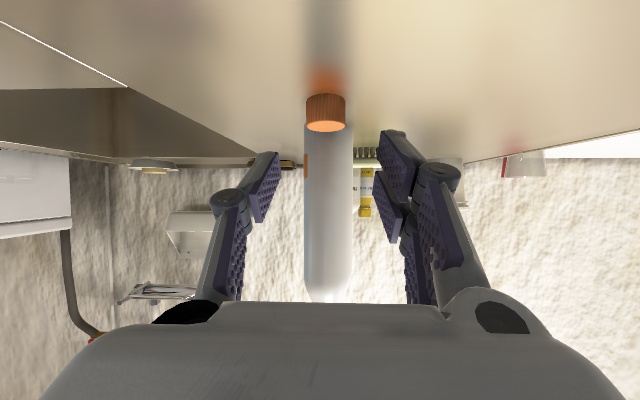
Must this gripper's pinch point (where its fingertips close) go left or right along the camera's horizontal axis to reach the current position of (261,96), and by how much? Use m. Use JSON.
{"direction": "left", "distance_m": 0.053}

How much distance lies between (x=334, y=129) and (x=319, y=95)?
34 mm

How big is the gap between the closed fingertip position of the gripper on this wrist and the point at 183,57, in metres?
0.11

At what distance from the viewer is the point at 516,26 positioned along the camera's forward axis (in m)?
0.11

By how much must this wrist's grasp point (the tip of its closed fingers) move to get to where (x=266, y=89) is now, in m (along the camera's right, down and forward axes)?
(-0.046, -0.072, 0.043)

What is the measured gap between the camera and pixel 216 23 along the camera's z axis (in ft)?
0.34

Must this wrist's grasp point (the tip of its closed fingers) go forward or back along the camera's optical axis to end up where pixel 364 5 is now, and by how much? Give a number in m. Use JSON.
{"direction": "back", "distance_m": 0.036}

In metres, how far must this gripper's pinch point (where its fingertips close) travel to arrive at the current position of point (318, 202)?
0.11

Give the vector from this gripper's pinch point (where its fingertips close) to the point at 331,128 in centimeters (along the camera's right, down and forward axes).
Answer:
(0.6, -5.1, 7.2)

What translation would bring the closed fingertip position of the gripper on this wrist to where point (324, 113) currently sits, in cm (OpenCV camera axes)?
(-0.1, -5.6, 5.0)

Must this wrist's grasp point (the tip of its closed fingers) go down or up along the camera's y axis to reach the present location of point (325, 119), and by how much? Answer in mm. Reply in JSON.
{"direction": "up", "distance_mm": 52}

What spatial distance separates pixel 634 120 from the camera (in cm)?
24.8

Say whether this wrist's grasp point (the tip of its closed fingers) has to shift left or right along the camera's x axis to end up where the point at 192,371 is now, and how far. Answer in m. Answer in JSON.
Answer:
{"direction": "left", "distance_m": 0.022}

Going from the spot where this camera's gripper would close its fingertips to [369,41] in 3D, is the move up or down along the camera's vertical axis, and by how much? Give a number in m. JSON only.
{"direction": "up", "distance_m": 0.069}

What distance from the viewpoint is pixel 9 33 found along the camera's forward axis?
0.11 meters

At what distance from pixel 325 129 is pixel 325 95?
0.105 feet

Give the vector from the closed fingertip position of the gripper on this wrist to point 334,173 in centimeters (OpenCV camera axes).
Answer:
(1.1, -1.5, 10.6)

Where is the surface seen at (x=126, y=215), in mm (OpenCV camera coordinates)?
(-609, 49, 707)

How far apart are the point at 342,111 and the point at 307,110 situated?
29 millimetres

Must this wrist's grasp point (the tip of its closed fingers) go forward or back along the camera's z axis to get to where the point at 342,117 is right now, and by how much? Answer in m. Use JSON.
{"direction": "forward", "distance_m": 0.058}
